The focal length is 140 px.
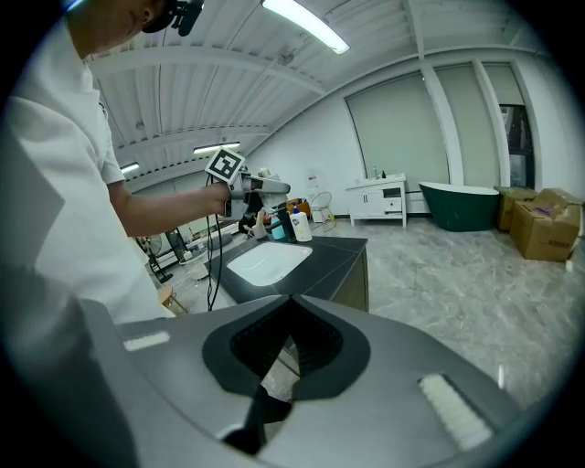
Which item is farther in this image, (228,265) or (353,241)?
(228,265)

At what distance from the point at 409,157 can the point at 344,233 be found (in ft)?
6.083

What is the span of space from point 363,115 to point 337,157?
1.020 meters

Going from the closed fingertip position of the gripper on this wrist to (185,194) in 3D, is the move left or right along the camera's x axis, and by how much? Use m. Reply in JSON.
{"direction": "left", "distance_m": 0.229}

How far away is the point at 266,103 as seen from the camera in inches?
88.11

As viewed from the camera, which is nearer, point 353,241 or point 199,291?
point 353,241

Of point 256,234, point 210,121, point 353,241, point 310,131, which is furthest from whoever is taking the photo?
point 310,131

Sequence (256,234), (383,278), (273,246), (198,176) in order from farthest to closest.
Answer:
(198,176) → (383,278) → (256,234) → (273,246)

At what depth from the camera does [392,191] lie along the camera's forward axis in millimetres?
1914

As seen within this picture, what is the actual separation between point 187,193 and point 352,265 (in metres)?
0.489

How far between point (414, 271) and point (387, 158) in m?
2.137

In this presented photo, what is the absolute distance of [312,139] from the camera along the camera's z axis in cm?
291.5

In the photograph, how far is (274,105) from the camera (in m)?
2.390

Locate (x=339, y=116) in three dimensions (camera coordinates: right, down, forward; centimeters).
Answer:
(96.5, -233.8, 229.8)

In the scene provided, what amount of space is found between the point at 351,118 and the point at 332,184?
1482mm

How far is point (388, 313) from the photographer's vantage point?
825 millimetres

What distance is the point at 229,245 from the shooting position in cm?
373.7

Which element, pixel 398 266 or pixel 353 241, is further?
pixel 398 266

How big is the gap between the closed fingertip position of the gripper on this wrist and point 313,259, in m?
0.420

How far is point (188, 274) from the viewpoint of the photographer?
99.81 inches

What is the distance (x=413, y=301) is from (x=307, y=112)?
3.855 meters

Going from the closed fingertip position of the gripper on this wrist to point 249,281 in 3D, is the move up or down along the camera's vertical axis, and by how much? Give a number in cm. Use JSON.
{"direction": "down", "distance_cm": 14.1}

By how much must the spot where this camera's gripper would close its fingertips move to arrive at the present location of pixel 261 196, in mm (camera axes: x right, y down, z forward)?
(-71, -136, 234)

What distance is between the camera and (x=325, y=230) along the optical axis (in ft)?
9.056

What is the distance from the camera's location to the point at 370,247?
174.1 cm

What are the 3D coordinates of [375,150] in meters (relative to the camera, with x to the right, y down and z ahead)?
(1.602, -1.544, 2.235)

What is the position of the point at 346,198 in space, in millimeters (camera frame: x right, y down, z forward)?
(1215, -695, 2943)
